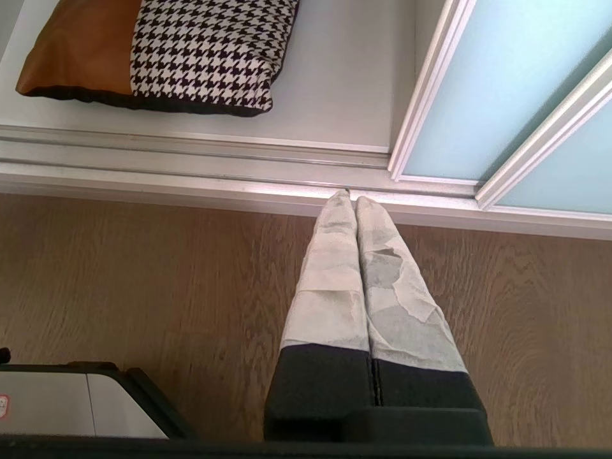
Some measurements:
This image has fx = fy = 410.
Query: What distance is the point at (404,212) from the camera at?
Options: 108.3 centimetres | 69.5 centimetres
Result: 69.5 centimetres
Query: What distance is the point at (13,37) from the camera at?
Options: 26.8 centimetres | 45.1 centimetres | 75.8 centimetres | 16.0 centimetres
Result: 75.8 centimetres
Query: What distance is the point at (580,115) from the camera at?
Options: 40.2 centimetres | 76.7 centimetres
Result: 40.2 centimetres
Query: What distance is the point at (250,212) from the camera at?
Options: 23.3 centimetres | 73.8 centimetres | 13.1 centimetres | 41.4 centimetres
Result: 73.8 centimetres
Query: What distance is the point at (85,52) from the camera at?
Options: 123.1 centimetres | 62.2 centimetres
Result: 62.2 centimetres
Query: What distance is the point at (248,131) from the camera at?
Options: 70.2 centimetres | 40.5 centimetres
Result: 70.2 centimetres
